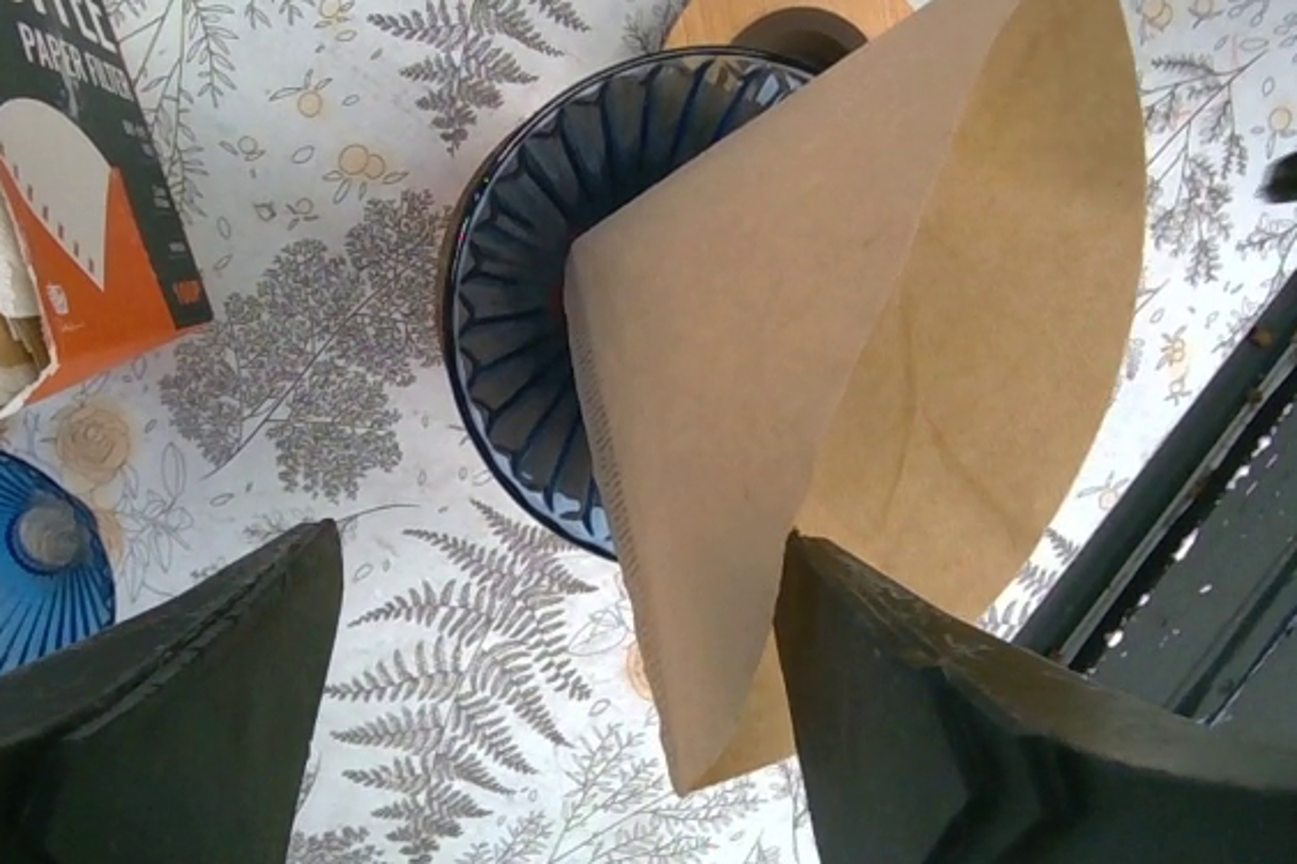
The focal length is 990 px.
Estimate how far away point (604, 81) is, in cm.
17.1
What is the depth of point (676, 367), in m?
0.17
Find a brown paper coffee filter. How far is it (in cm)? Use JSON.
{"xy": [853, 298], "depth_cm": 13.4}
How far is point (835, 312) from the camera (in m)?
0.14
